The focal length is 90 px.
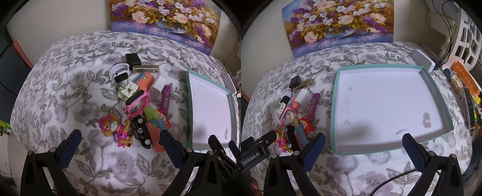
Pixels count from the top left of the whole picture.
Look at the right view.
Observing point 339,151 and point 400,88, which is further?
point 400,88

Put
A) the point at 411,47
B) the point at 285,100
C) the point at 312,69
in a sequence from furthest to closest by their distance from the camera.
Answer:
the point at 411,47 > the point at 312,69 > the point at 285,100

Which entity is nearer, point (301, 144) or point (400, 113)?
point (301, 144)

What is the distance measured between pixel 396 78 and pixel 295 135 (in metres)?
0.308

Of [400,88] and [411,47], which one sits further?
[411,47]

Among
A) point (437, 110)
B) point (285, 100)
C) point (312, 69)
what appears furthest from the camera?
point (312, 69)

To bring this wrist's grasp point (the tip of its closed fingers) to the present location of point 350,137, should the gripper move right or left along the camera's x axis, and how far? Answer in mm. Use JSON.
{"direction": "left", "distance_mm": 27}

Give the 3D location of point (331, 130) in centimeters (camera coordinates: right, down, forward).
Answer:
(-6.0, 4.6, 16.4)

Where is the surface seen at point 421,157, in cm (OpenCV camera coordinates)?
(5.0, 4.4, 6.0)

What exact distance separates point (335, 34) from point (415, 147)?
0.509 m

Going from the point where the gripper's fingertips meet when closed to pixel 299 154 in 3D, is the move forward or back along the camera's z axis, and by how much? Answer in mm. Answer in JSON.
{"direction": "back", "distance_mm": 70}

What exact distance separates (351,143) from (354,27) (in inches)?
18.66

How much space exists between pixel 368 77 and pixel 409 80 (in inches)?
4.99

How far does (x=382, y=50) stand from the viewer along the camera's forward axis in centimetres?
34.4

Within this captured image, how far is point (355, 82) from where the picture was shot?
0.819 feet

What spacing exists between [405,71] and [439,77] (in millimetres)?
168

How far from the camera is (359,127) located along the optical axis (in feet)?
0.623

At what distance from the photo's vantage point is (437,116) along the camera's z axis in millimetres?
190

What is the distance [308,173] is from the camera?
139 millimetres

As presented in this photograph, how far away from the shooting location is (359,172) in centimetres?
14.5

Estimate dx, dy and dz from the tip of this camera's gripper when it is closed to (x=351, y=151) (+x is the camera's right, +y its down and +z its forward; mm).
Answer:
(-23, 52, 38)

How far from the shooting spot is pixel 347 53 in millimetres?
339

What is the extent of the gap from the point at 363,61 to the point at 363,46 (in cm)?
13.2

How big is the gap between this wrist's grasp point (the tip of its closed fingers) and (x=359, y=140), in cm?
5.8

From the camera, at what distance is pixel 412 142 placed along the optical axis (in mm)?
80

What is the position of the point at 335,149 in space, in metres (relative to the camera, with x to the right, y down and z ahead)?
(-0.050, 0.078, 0.150)

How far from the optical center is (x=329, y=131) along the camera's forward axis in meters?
0.190
